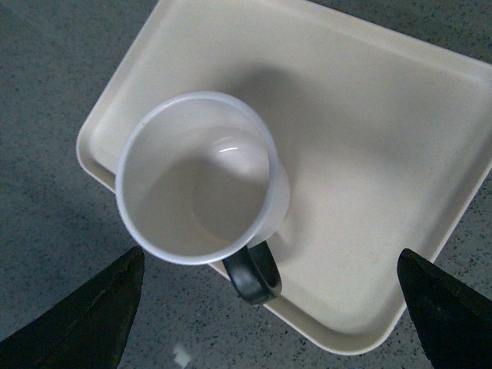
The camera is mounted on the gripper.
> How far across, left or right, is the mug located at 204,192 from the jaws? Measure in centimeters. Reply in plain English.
That's 4.2 centimeters to the left.
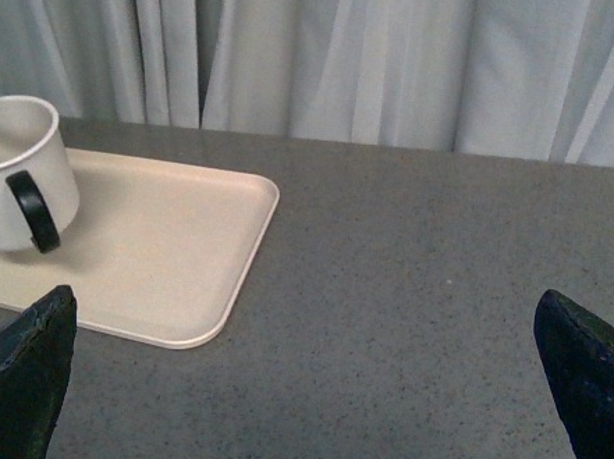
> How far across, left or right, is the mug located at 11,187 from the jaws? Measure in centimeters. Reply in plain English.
That's 18.4 centimeters to the left.
